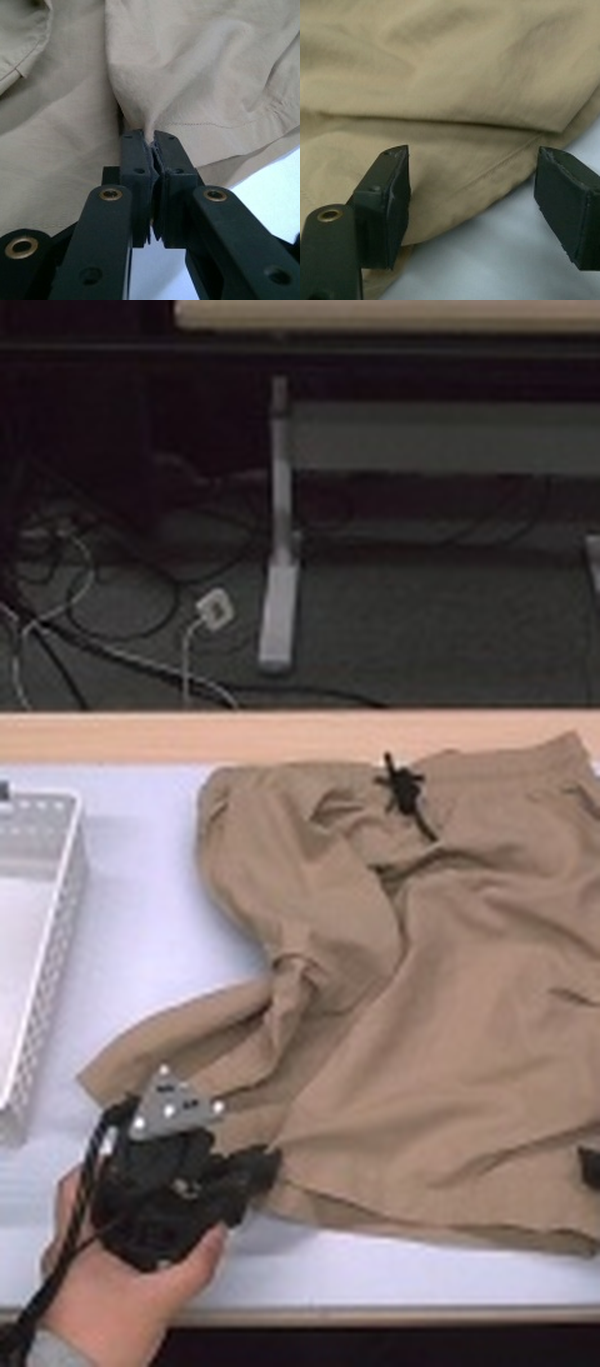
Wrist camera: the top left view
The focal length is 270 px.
What's the as-the-crow-flies distance from the tan shorts at <18, 144> to the spot at <89, 14>? (Unit: cm)
Answer: around 10.3 centimeters
Depth to the spot at <195, 54>, please. (Unit: cm)
Answer: around 18.1 centimeters
Depth estimate for the tan shorts at <18, 144>, please. (Unit: cm)
Answer: around 13.1 centimeters
For my depth test, please say which of the spot at <197, 244> and the spot at <102, 85> is the farther object.
Answer: the spot at <102, 85>
what is distance between the spot at <195, 54> and the spot at <102, 85>
(Unit: cm)
Answer: around 6.7 centimeters
